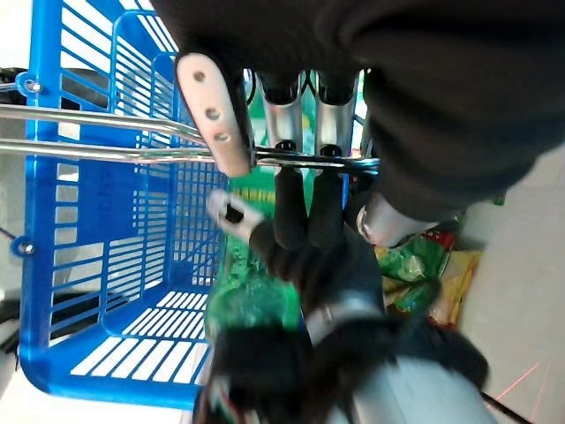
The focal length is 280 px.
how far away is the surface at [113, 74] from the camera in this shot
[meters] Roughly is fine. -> 0.28
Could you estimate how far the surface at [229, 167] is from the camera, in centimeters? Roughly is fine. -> 11
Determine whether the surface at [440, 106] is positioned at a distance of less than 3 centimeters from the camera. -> Nope
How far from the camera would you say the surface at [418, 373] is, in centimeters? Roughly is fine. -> 11
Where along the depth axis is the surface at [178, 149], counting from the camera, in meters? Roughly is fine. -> 0.14
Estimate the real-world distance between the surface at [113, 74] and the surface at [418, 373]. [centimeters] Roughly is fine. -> 36
